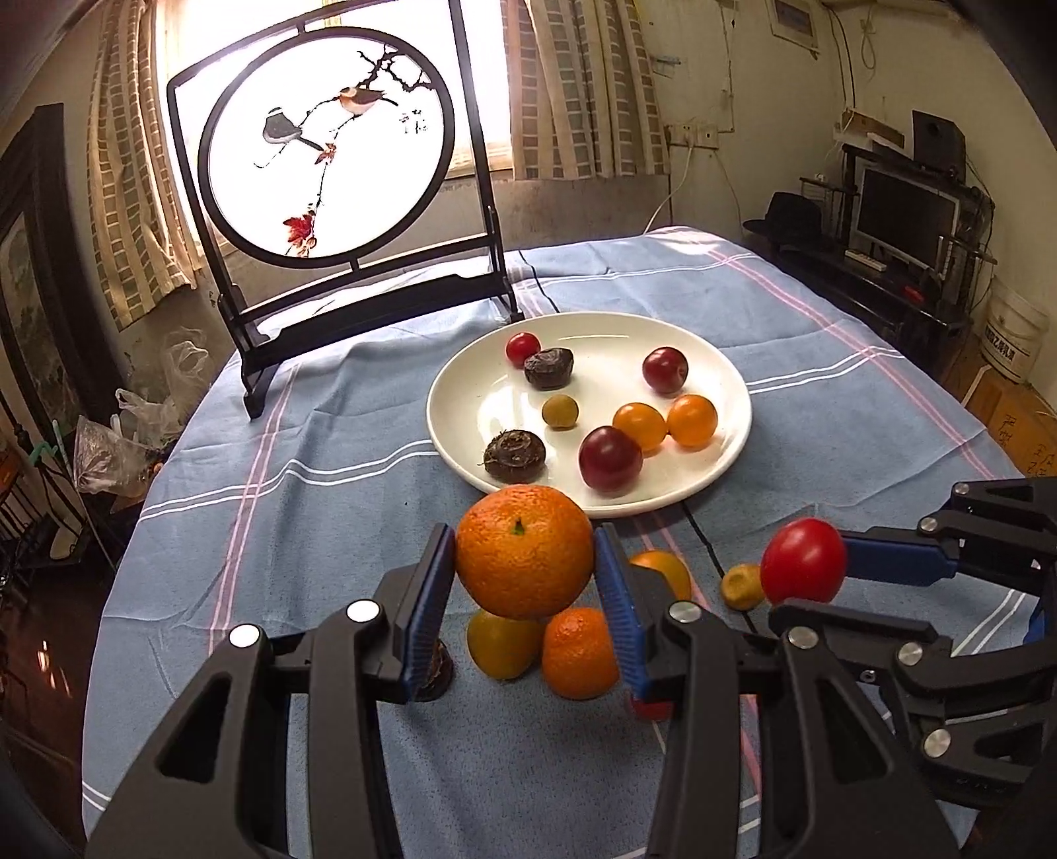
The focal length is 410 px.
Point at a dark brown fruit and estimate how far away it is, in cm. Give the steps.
Position in the image: (515, 457)
Edge pixels: (484, 456), (545, 456)
Size in pixels = 545 - 484 = 61 px
Physical size ~ 4.1 cm
Depth = focal length * physical size / size in pixels = 410 * 4.1 / 61 = 27.6 cm
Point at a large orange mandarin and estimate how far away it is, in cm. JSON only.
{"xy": [522, 544], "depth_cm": 10.8}
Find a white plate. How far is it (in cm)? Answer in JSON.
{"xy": [479, 398], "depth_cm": 35.5}
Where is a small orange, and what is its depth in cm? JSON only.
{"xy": [692, 415], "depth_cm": 26.5}
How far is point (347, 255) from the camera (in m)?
0.410
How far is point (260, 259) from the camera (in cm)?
36.4
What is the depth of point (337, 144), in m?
0.327
